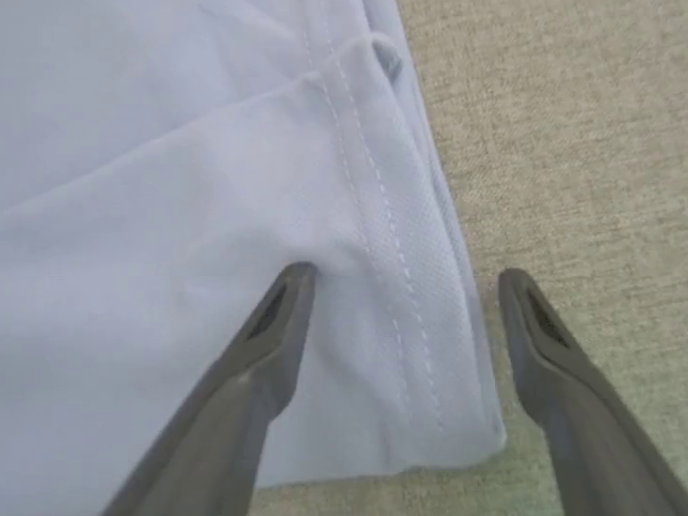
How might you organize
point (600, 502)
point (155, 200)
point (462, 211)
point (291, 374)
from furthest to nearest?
point (155, 200), point (462, 211), point (291, 374), point (600, 502)

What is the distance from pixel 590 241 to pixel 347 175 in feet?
0.188

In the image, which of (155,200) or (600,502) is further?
(155,200)

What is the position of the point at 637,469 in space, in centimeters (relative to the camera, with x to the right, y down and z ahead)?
(3.9, 2.8, 6.0)

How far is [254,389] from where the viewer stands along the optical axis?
78 mm

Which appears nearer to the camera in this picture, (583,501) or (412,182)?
(583,501)

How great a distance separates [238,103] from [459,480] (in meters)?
0.109

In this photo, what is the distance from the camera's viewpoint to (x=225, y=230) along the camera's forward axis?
11.8cm

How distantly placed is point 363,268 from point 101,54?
11.6 cm

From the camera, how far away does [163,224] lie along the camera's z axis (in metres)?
0.130

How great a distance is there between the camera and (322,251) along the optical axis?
10.7cm

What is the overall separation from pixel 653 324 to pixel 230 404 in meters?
0.086

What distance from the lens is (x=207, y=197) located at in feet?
0.407

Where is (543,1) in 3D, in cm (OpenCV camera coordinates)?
(5.2, -6.7, 11.5)

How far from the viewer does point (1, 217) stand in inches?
5.73

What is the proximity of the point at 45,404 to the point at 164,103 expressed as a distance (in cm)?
8.9

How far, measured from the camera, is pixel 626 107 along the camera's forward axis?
4.09 inches

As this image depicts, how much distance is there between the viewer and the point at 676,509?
5.5cm

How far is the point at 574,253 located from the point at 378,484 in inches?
2.68

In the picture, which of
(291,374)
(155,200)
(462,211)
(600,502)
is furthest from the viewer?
(155,200)

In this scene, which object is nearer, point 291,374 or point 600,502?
point 600,502

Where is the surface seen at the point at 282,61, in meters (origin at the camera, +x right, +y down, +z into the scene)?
(-0.017, -0.054, 0.129)

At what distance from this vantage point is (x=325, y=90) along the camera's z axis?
0.384 feet
